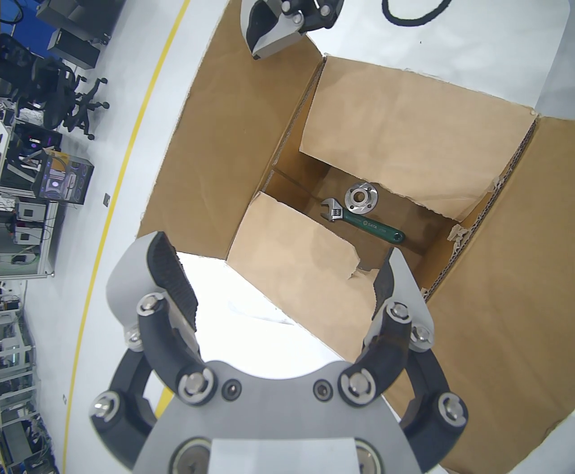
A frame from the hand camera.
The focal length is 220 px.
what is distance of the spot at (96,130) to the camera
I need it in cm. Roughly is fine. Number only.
219
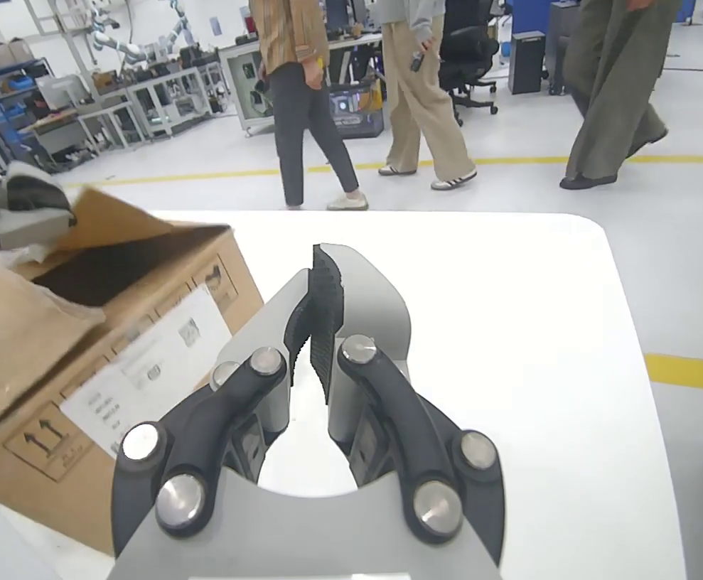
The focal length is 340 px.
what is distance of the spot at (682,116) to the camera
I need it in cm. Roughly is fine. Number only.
224
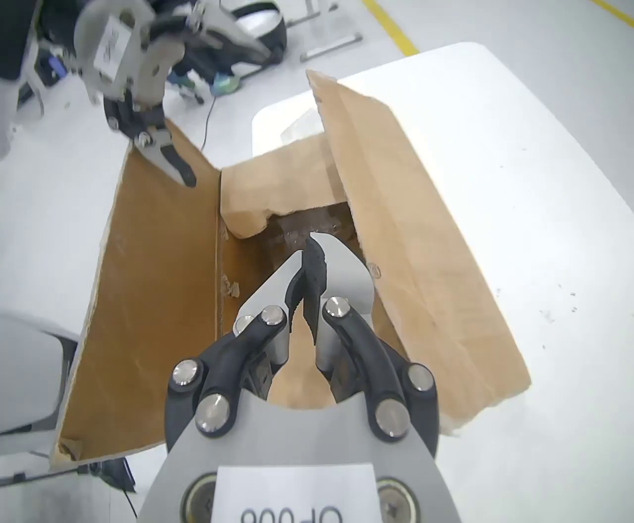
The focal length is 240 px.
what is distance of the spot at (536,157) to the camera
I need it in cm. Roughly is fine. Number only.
36
